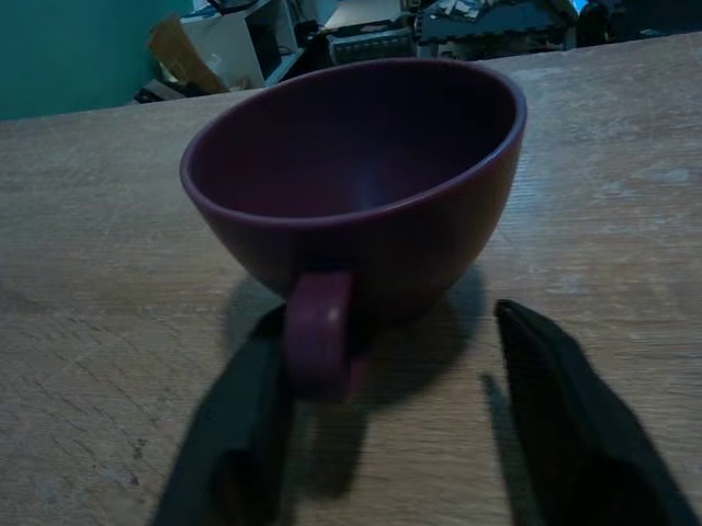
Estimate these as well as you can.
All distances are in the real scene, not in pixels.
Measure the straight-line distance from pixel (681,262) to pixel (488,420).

86 mm

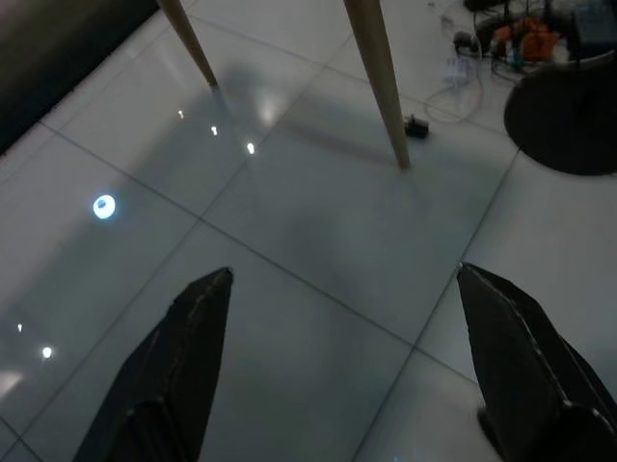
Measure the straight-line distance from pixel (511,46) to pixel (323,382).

990 mm

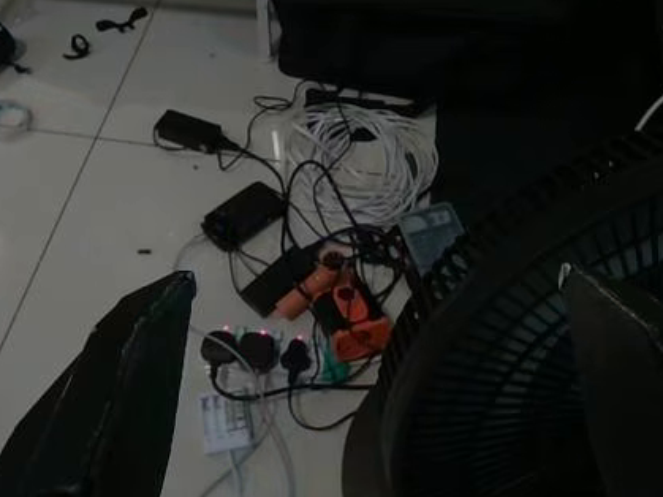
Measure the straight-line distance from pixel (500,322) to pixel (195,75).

912 mm

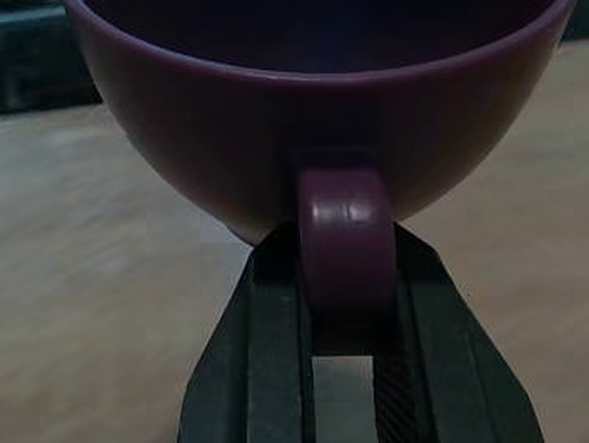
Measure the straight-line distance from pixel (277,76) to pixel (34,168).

224 mm

